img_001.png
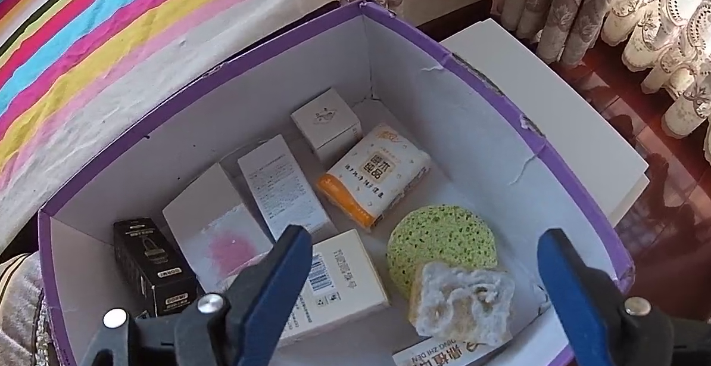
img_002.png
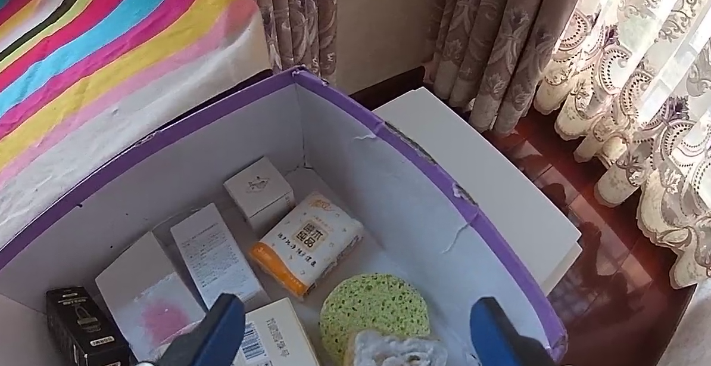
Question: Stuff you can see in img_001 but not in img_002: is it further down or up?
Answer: Down

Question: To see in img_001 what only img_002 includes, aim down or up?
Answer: Up

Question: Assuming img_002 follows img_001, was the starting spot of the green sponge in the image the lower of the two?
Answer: No

